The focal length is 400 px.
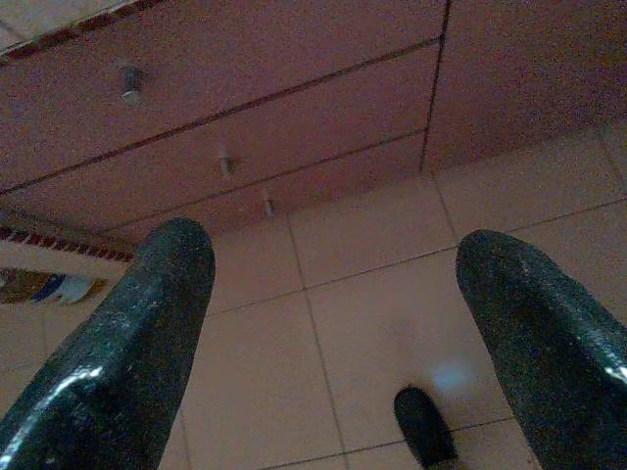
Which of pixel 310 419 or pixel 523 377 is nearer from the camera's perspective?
pixel 523 377

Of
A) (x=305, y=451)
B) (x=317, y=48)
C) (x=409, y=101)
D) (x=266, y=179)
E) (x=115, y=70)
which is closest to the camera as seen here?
(x=115, y=70)

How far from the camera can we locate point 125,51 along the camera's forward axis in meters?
0.26

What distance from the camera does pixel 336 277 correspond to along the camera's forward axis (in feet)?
2.44

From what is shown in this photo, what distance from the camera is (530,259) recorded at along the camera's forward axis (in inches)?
3.04

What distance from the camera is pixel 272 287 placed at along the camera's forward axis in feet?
2.53

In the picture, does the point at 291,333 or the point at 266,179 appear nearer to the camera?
the point at 266,179

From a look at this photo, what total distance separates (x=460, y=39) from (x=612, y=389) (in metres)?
0.36

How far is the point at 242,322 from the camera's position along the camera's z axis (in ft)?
2.52

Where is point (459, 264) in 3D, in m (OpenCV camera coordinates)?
(0.036, 0.008, 0.101)

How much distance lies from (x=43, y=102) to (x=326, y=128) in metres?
0.26

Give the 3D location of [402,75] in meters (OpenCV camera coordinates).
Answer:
(0.081, -0.151, 0.375)

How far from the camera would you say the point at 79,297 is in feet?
2.27

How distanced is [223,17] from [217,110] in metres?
0.10

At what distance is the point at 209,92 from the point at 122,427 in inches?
12.23

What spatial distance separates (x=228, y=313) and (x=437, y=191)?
0.47m

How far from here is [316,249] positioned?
2.516ft

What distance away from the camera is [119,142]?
358 mm

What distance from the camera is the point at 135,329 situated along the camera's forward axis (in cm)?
6.1

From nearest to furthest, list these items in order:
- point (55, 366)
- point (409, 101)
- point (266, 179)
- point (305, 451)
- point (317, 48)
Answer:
point (55, 366)
point (317, 48)
point (409, 101)
point (266, 179)
point (305, 451)

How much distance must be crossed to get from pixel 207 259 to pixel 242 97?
0.28 meters

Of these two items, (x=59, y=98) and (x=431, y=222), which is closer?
(x=59, y=98)

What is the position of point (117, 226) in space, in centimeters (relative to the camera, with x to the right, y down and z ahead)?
(-27.5, -1.1, 54.2)
